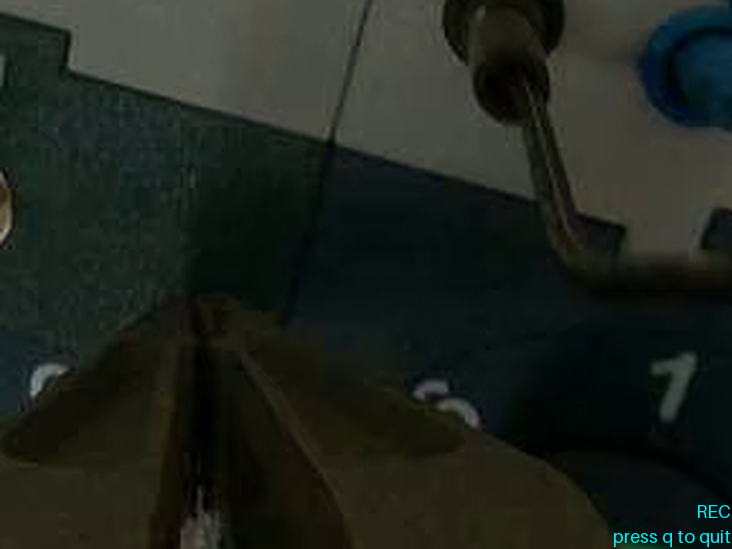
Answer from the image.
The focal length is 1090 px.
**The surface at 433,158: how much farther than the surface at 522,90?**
Depth difference is 1.5 in.

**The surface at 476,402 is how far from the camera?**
Roughly 6.1 in from the viewpoint.

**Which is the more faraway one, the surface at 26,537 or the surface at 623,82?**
The surface at 623,82.

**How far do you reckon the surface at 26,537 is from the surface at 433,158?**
approx 3.1 in

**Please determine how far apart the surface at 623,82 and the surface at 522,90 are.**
About 1.4 in, straight-line.

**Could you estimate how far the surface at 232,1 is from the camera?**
5.3 in from the camera.

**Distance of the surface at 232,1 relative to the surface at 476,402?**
~2.5 in

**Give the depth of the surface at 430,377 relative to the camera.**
Roughly 6.0 in.

